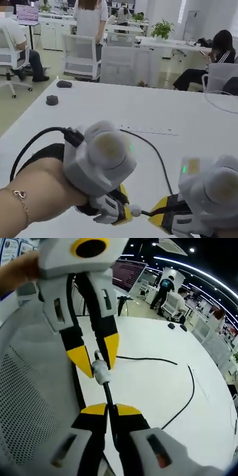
Q: Okay, point (69, 407) versus point (133, 269): which one's closer to the camera?
A: Point (69, 407) sits closer.
Q: is the camera less than 20 centimetres away from point (150, 370)
A: no
Q: Tell me if point (86, 389) is beyond 10 centimetres from the camera.
A: yes
Q: Judge whether point (149, 366) lies more than 17 centimetres away from the camera.
A: yes
Q: distance from camera to point (70, 331), in cm? Roughly is fine.
A: Roughly 9 centimetres.
